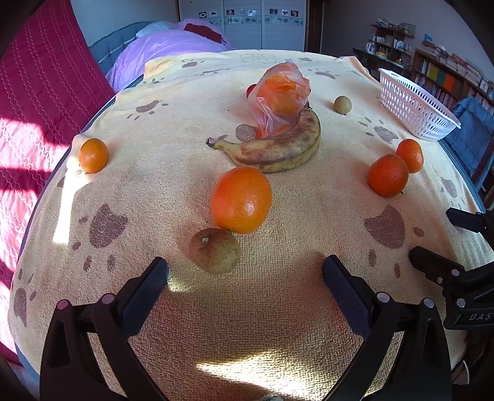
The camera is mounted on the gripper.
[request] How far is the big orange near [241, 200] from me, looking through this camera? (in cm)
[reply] 10.1 cm from the camera.
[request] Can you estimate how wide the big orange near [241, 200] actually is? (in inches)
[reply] 1.3 in, roughly.
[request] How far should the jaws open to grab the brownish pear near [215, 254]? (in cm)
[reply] Looks like 2.9 cm.
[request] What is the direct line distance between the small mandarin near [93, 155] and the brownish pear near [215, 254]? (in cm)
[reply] Around 18.0 cm, point to point.
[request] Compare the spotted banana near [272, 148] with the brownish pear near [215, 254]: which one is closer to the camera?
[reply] The brownish pear is closest.
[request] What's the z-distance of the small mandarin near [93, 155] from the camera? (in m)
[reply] Close to 0.154 m.
